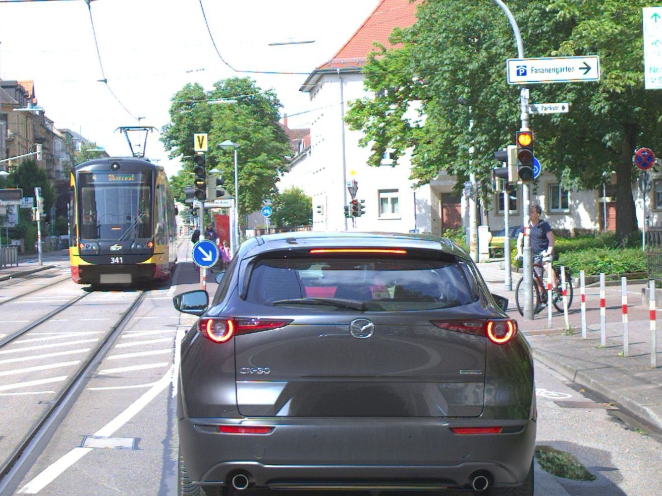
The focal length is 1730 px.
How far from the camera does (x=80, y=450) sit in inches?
474

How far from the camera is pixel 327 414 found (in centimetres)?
811

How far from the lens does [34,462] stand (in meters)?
11.3

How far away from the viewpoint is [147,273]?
144 feet

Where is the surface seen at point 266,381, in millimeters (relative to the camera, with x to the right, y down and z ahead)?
(-303, 628, 8142)

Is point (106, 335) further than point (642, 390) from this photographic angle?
Yes

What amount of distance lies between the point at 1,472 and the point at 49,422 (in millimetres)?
2869

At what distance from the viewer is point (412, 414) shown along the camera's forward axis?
8204 mm

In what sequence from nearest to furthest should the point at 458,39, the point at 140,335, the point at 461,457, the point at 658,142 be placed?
the point at 461,457
the point at 140,335
the point at 458,39
the point at 658,142

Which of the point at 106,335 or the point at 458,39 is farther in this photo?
the point at 458,39

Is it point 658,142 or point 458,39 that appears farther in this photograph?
point 658,142

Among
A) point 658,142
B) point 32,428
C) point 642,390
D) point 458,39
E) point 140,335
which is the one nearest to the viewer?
point 32,428

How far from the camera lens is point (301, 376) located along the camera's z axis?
809 cm

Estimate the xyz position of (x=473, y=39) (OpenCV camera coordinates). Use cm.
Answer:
(404, -591, 4925)

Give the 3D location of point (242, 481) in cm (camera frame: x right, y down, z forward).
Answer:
(-43, 114, 846)

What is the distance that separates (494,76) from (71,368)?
3092 centimetres

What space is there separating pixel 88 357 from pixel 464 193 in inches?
2289

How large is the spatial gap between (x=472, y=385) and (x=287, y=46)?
2165 inches

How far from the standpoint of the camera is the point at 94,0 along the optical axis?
102 feet

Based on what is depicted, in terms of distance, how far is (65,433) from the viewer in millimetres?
13050

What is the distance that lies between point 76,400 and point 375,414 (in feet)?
26.4

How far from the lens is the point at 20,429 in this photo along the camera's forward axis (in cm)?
1330

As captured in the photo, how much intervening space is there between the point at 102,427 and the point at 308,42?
4990 cm
